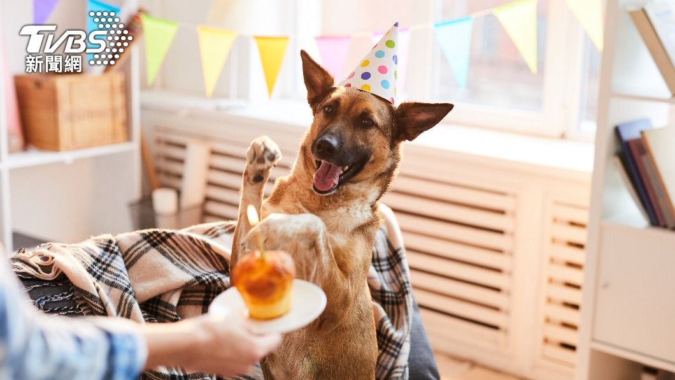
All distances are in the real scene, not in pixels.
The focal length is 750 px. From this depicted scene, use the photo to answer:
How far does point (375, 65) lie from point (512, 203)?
130 centimetres

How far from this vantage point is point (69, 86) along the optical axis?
2.78 m

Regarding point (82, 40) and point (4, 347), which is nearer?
point (4, 347)

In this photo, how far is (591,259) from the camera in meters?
2.02

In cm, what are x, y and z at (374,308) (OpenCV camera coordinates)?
(8, 26, 166)

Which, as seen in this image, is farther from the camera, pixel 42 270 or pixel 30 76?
pixel 30 76

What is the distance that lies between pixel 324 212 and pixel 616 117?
3.48 feet

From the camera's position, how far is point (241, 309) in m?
1.00

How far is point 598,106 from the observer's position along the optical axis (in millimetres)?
1943

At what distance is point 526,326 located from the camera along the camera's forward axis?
2562mm

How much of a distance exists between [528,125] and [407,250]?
0.66 metres

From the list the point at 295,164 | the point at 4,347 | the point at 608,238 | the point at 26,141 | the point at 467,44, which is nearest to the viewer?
the point at 4,347

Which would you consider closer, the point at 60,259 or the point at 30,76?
the point at 60,259

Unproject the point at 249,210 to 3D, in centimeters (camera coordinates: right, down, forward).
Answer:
(-14, 3, 116)

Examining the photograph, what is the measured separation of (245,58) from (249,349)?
8.41 ft

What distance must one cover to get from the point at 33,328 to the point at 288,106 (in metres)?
2.59

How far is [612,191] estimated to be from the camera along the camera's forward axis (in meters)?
2.03

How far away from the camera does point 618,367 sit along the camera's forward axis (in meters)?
2.19

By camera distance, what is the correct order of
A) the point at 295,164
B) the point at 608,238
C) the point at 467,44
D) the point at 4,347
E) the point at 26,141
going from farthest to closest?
the point at 26,141
the point at 467,44
the point at 608,238
the point at 295,164
the point at 4,347

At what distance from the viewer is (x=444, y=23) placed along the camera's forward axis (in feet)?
8.00

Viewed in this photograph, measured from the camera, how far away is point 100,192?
334 centimetres

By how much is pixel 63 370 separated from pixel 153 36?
7.17ft

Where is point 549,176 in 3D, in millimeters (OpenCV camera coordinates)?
(686, -42, 2408)
